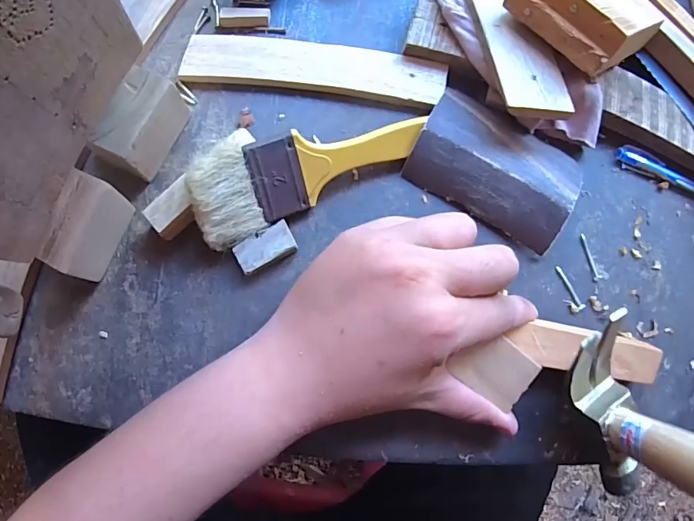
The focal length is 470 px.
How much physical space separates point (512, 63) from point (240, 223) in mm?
175

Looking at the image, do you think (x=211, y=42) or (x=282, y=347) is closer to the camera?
(x=282, y=347)

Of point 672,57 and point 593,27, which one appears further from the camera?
point 672,57

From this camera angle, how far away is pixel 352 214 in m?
0.27

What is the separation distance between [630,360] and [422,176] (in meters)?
0.16

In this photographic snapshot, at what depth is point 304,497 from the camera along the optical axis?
468 mm

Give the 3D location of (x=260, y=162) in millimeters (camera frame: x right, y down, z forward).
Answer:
(-45, -51, 239)

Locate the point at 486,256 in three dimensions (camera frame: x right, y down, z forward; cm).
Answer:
(6.2, -0.3, 20.5)

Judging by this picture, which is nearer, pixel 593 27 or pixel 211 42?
pixel 593 27

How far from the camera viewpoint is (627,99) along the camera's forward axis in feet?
0.88

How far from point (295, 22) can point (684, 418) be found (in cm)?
38.2

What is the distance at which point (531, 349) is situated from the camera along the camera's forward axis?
23.7cm

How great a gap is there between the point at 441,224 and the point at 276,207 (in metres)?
0.09

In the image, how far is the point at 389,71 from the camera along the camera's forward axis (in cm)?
27.3

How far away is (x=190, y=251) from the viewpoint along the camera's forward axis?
260 millimetres

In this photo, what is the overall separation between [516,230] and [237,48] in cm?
20.4

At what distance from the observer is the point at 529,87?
0.784 feet

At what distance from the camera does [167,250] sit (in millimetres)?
258

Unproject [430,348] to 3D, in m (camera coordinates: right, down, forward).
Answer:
(0.035, 0.037, 0.193)

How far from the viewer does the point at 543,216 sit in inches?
10.02

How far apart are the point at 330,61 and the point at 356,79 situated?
0.82 inches
